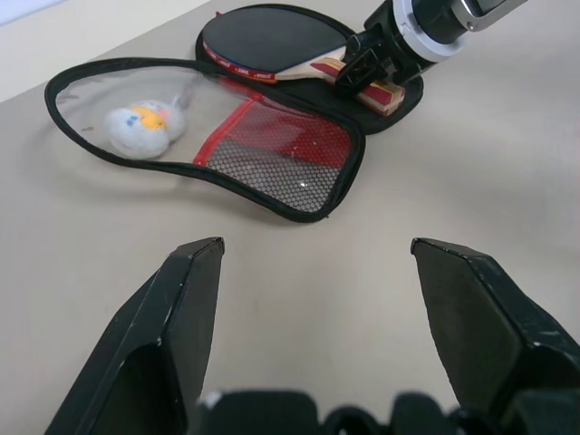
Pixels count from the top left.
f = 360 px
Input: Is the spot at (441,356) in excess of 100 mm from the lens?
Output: Nope
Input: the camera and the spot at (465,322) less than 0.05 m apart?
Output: Nope
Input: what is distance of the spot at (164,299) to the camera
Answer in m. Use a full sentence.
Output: From the viewpoint of this photo, the spot at (164,299) is 0.065 m away.
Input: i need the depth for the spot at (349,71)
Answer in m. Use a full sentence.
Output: The spot at (349,71) lies at roughly 0.301 m from the camera.
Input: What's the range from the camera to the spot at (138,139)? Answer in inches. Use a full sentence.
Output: The z-distance from the camera to the spot at (138,139) is 10.1 in.
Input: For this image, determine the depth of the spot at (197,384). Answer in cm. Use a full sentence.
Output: The camera sees the spot at (197,384) at a depth of 7.1 cm.
